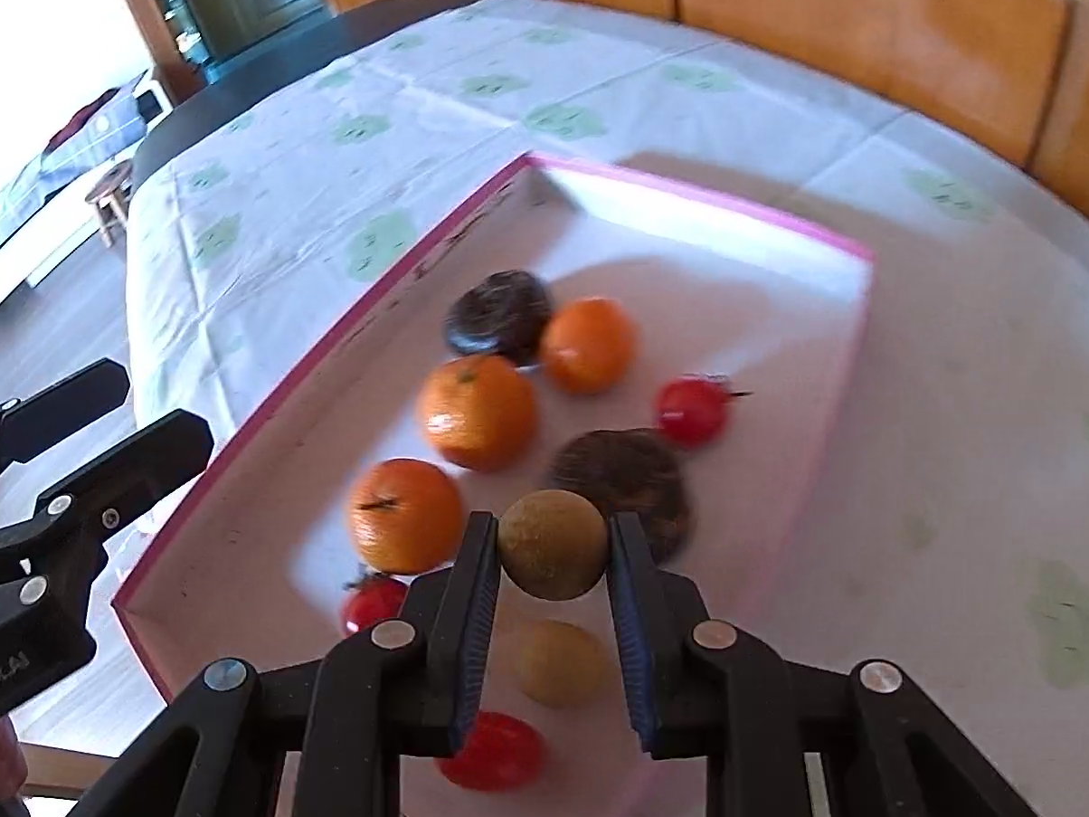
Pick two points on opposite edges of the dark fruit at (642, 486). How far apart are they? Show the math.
Physical size ≈ 4.4 cm
Edge pixels: (576, 438), (692, 523)
Size in the image = √((692 - 576)² + (523 - 438)²) = 144 px
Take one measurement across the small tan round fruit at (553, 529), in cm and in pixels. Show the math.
Physical size ≈ 2.3 cm
Edge pixels: (553, 490), (553, 600)
Size in the image = 600 - 490 = 110 px
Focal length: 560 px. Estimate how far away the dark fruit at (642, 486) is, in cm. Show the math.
Depth = focal length · physical size / size in the image = 560 · 4.4 / 144 = 17.1 cm
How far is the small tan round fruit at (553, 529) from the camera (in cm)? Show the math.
Depth = focal length · physical size / size in the image = 560 · 2.3 / 110 = 11.7 cm
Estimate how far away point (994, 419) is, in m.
0.18
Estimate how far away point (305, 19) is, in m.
3.28
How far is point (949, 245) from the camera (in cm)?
24.1
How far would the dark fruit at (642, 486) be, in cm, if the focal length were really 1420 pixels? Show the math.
Depth = focal length · physical size / size in the image = 1420 · 4.4 / 144 = 43.4 cm
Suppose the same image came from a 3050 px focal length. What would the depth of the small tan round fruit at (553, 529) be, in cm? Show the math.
Depth = focal length · physical size / size in the image = 3050 · 2.3 / 110 = 63.8 cm
